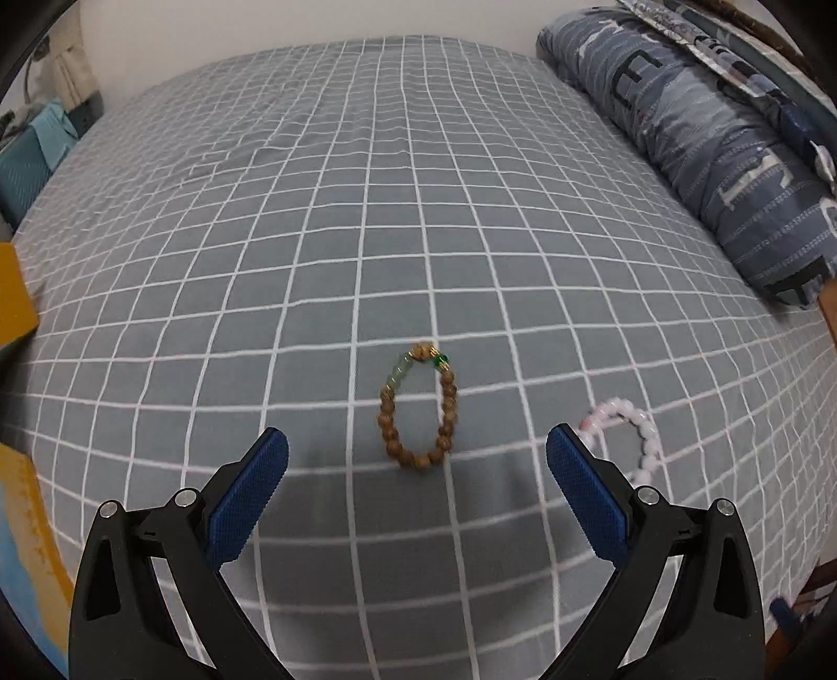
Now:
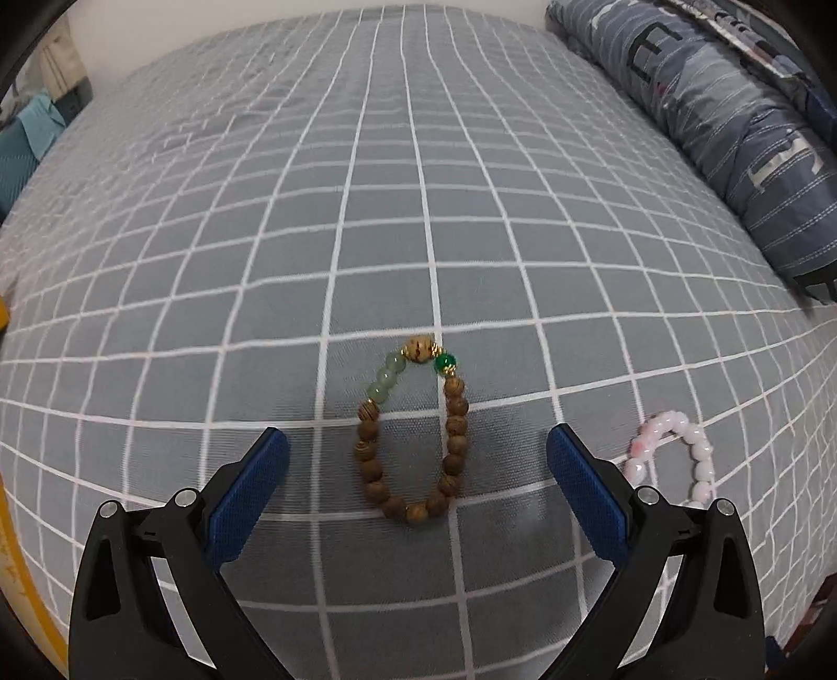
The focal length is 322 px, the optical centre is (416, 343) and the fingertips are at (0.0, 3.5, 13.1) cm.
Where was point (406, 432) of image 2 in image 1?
[413, 409]
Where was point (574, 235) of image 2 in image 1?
[544, 263]
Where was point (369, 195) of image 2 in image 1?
[381, 234]
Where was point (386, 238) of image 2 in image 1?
[396, 269]
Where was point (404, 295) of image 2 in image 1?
[410, 312]
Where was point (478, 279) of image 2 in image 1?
[466, 301]
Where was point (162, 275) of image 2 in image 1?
[210, 293]
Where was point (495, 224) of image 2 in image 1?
[479, 257]
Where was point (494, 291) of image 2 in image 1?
[477, 310]
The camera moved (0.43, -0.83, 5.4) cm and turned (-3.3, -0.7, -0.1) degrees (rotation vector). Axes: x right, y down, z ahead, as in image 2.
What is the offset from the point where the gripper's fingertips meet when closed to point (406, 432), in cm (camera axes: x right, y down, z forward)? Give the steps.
Same point in image 1: (413, 409)
Lens distortion: small
Corrected for the turn = (413, 409) rotated by (3.3, 0.7, 0.1) degrees = (417, 390)
Disparity in y = 390 - 432 = -42 px
Pixels from centre = 390 - 343 = 47 px
Depth = (focal length · move down - pixels from centre · move ahead) / disparity = (322 · (-0.83) - 47 · 5.4) / (-42) = (-267.26 - 253.8) / (-42) = -521.06 / (-42) = 12.4 cm
Right of the camera = (x - centre x) · depth / focal length = (406 - 416) · 12.4 / 322 = -0.4 cm
Down from the camera = (y - centre y) · depth / focal length = (432 - 343) · 12.4 / 322 = 3.4 cm
From the fingertips = (right, down, depth) - fingertips = (-0.4, 3.4, 12.4) - (0.0, 3.5, 13.1) = (-0.4, -0.1, -0.7) cm
Between the fingers? yes
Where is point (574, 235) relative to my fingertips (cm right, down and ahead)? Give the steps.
Same point in image 1: (544, 263)
Lens distortion: too large to triangulate
Depth by eye ≈ 18.4 cm
Right of the camera ≈ 10.3 cm
Down from the camera ≈ -7.1 cm
From the fingertips = (right, down, depth) - fingertips = (10.3, -7.1, 18.4) - (0.0, 3.5, 13.1) = (10.3, -10.6, 5.3) cm
Between the fingers? no
